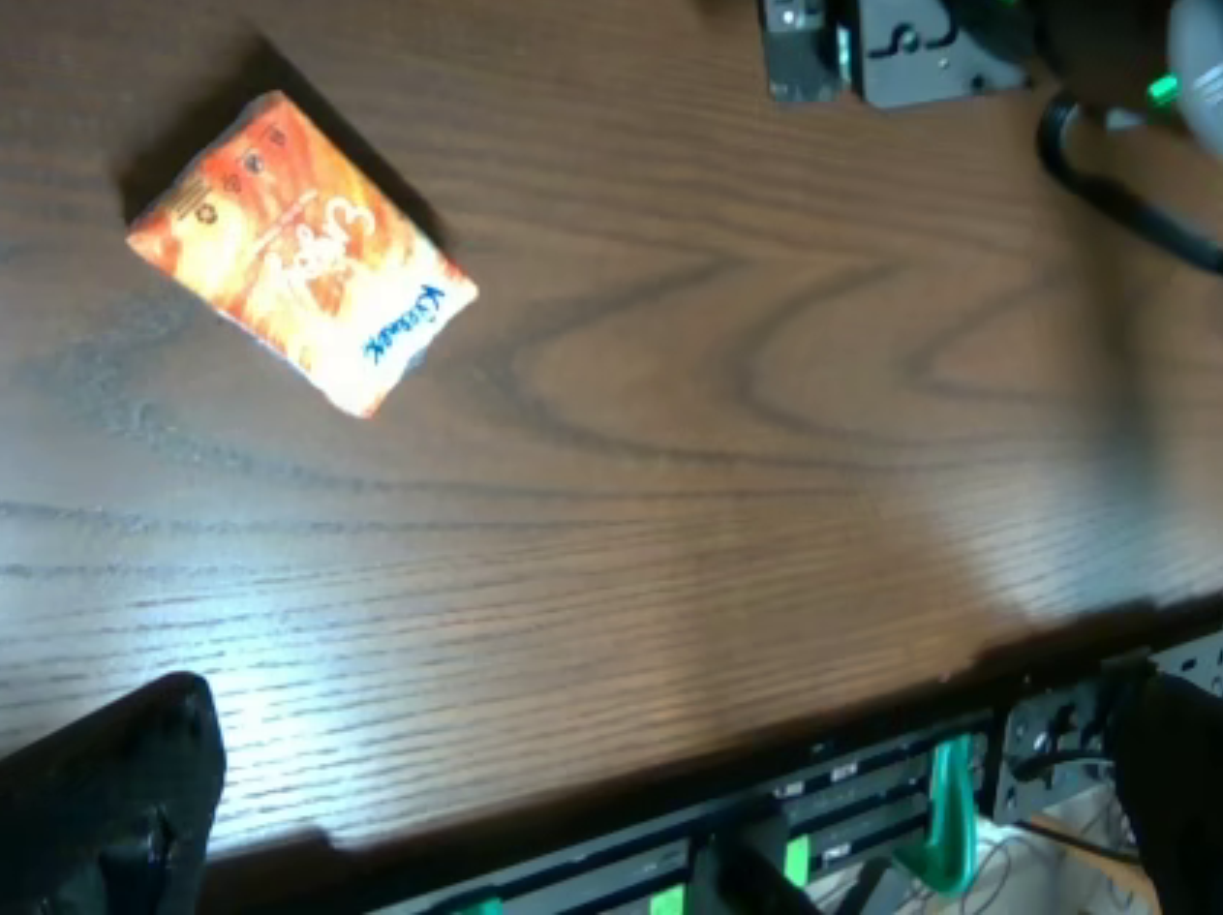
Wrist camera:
The orange box located at x=274, y=233 length?
=> 0.072 metres
Measure the width of the orange box located at x=274, y=233 from the image.
=> 0.048 metres
Work out how far the orange box located at x=274, y=233 is from the camera's viewpoint.
=> 0.233 metres
